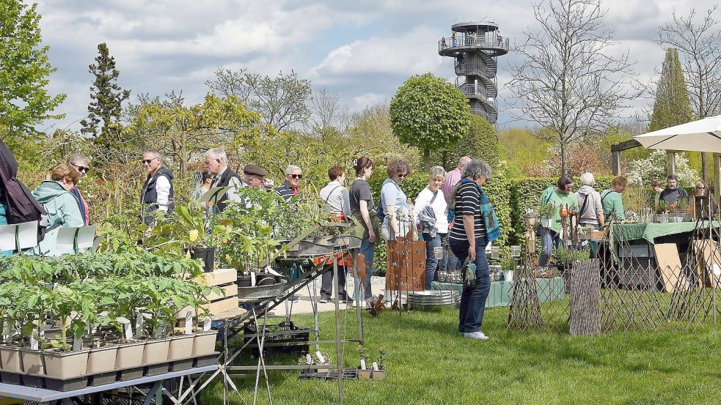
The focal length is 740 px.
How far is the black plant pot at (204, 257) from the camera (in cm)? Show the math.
Edges: (205, 247), (205, 272)
Physical size: about 13.3 cm
Size in pixels = 272 - 247 = 25 px
Distance from the camera = focal length * physical size / size in pixels = 740 * 13.3 / 25 = 393.7 cm
